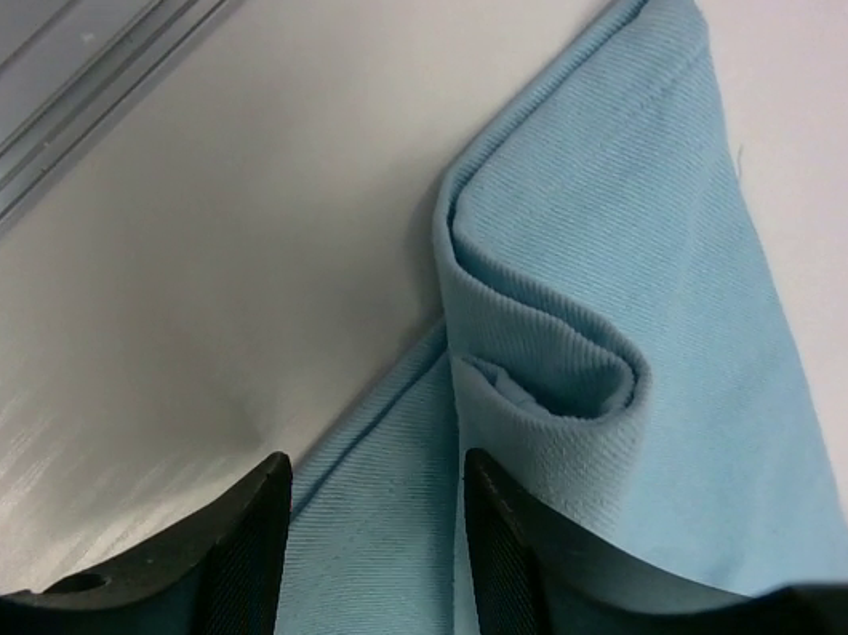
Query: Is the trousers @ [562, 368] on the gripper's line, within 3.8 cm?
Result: No
